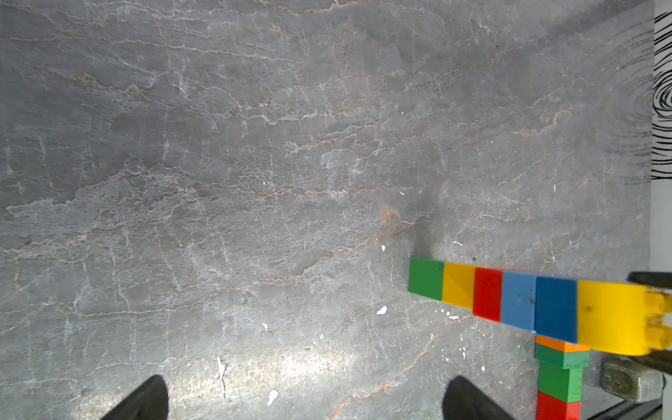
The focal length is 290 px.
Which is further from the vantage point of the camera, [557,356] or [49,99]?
[557,356]

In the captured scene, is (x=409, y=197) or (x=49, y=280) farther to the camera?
(x=409, y=197)

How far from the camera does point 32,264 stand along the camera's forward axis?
141 millimetres

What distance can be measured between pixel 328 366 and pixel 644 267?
672 mm

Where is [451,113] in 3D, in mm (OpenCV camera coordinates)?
(120, -94, 322)

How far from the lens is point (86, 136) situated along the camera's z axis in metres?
0.157

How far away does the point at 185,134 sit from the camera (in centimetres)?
18.5

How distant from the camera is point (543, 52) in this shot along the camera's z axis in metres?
0.419

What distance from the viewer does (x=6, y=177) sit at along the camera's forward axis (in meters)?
0.137

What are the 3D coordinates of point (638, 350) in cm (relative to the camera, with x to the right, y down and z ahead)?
(15.2, 6.7, 15.8)

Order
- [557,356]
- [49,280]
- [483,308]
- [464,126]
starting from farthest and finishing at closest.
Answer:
[557,356]
[464,126]
[483,308]
[49,280]

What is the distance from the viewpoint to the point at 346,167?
250 millimetres

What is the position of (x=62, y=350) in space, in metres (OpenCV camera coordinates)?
(-0.156, 0.075, 0.146)

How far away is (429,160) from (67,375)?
32.2cm

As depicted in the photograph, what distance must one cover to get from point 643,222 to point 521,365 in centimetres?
42.2

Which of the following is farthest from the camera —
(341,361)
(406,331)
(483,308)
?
(406,331)

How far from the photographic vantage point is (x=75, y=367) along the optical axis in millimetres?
148

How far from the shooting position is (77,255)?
0.497ft

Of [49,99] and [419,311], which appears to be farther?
[419,311]

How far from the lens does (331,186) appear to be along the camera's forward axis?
0.242 metres

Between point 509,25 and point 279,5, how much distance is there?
30.1 centimetres

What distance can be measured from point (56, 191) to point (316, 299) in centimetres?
18.2

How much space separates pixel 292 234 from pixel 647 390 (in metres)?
0.592
